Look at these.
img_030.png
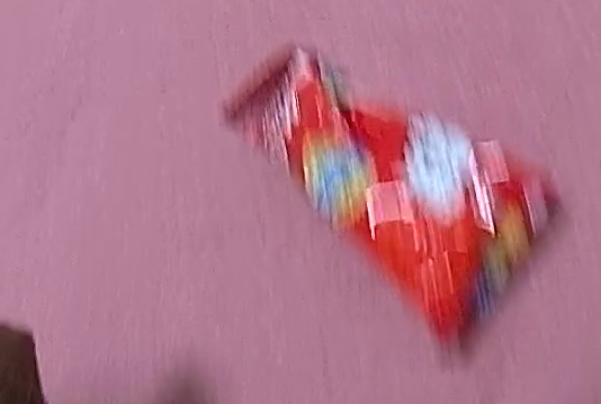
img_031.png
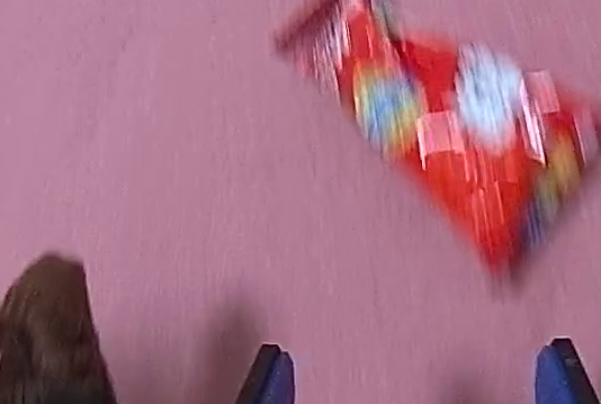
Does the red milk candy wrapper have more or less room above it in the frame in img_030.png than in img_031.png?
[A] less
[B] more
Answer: B
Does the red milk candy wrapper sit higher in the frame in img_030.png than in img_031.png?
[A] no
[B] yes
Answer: A
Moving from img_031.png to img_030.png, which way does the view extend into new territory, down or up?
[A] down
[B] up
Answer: B
